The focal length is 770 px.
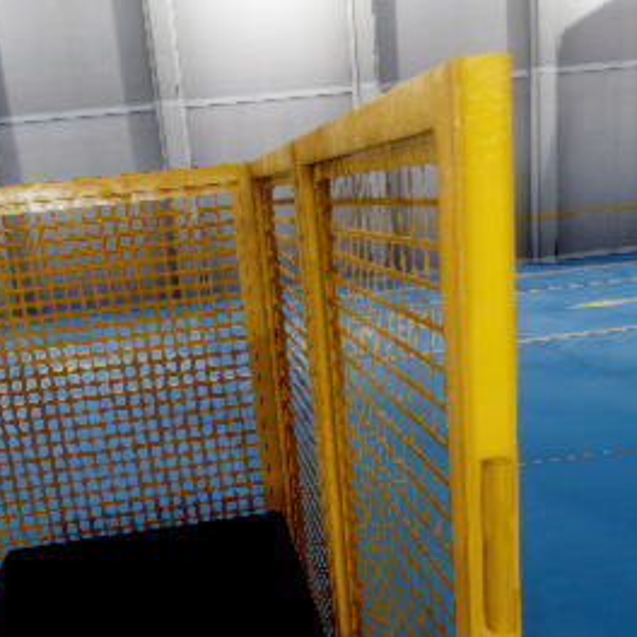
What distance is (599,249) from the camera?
60.7 feet

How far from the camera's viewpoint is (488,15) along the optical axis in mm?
17282

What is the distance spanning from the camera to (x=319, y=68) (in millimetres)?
16781

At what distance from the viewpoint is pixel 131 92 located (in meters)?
16.1

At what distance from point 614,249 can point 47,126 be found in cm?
1282

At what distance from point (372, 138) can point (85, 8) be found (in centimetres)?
1649

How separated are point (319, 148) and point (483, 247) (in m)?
0.70

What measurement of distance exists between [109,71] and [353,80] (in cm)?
498

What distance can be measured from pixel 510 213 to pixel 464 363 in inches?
6.1

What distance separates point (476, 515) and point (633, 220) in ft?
63.0

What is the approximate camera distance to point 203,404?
8329 mm

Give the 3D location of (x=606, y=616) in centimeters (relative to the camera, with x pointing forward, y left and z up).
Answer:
(371, -140, -147)

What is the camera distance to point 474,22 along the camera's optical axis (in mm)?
17247

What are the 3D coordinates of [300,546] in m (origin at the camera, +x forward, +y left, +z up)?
(2.79, 0.07, -0.86)

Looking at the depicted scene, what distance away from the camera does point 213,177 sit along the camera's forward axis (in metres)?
2.65

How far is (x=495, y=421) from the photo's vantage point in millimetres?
824

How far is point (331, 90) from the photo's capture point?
1687 centimetres

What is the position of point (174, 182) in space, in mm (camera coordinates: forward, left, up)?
(2627, 488, 441)
